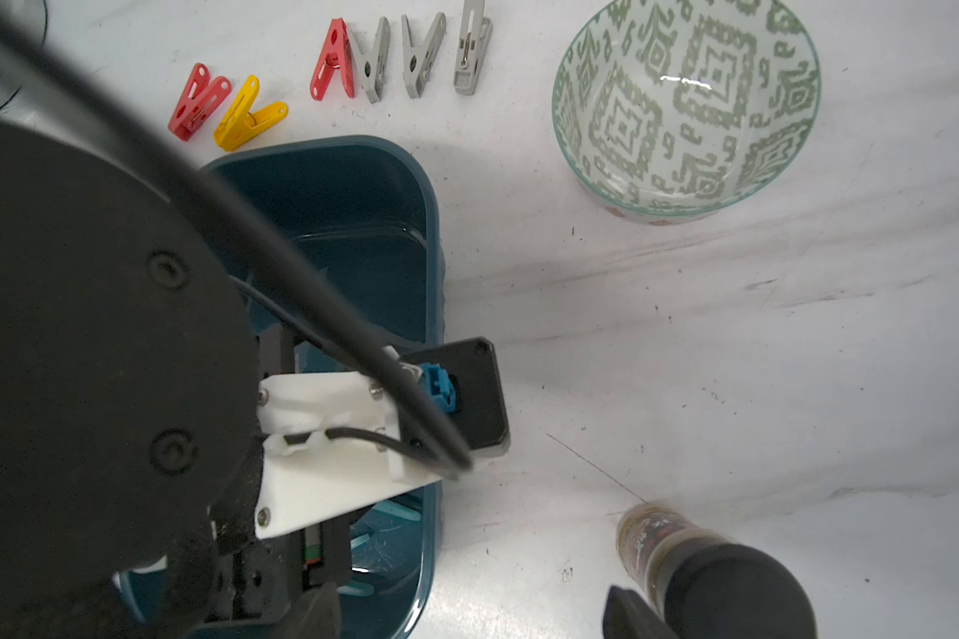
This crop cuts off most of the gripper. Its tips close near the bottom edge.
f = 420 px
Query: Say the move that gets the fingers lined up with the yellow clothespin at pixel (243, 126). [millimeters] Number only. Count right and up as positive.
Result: (-174, 103)
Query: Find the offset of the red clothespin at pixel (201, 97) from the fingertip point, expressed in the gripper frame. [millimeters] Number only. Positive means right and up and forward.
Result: (-213, 122, 314)
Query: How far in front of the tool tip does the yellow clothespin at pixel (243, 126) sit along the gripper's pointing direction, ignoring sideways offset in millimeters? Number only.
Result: 292
